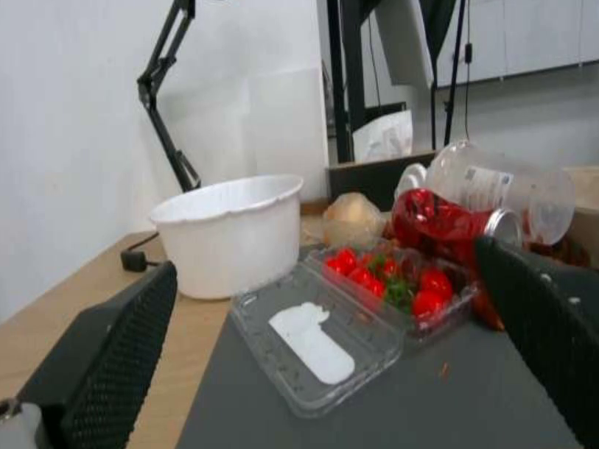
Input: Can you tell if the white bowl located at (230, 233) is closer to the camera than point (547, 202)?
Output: no
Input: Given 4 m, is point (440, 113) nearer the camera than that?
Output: yes
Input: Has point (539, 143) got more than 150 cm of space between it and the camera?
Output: yes
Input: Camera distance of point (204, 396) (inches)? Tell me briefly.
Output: Point (204, 396) lies at roughly 12.6 in from the camera.
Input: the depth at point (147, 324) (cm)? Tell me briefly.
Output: The camera is separated from point (147, 324) by 10.3 cm.
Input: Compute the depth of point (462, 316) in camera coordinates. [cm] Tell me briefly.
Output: Measured from the camera, point (462, 316) is 35.1 cm away.
